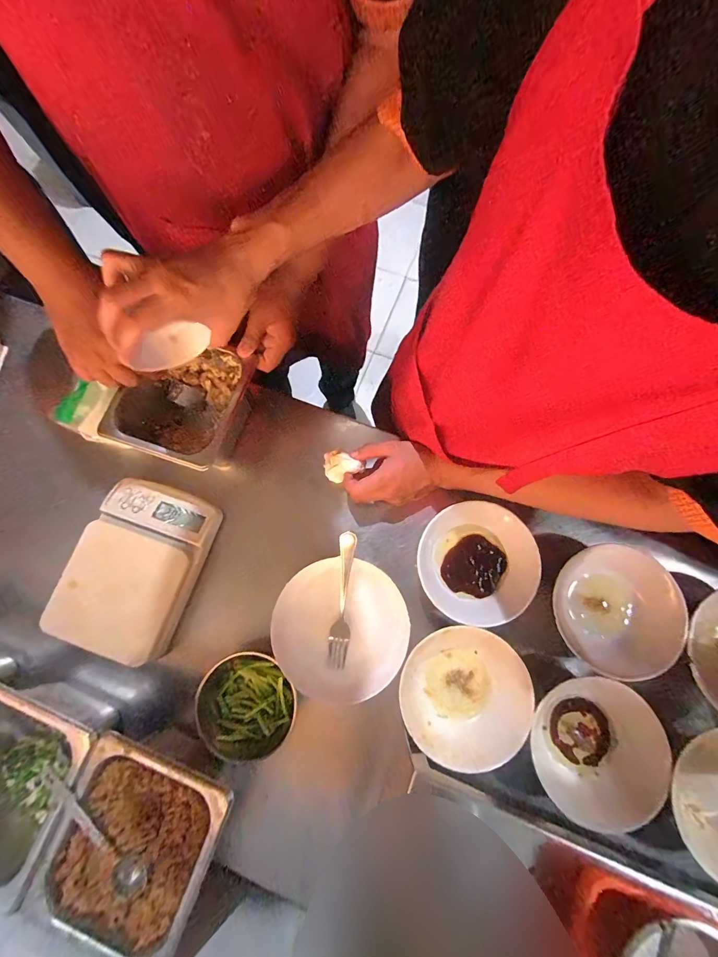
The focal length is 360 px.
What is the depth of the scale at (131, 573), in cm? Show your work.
Endpoints: (167, 486), (96, 655)
Actual span ~ 24.8 cm
Span in pixels = sqrt((167 - 96)**2 + (655 - 486)**2) = 183 px
Distance = focal length * actual span / span in pixels = 360 * 24.8 / 183 = 48.8 cm
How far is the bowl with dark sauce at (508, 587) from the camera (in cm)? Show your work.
Endpoints: (479, 501), (479, 628)
Actual span ~ 16.9 cm
Span in pixels = 628 - 501 = 127 px
Distance = focal length * actual span / span in pixels = 360 * 16.9 / 127 = 47.9 cm
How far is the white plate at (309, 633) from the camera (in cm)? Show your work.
Endpoints: (338, 557), (338, 703)
Actual span ~ 19.0 cm
Span in pixels = 703 - 557 = 146 px
Distance = focal length * actual span / span in pixels = 360 * 19.0 / 146 = 46.8 cm
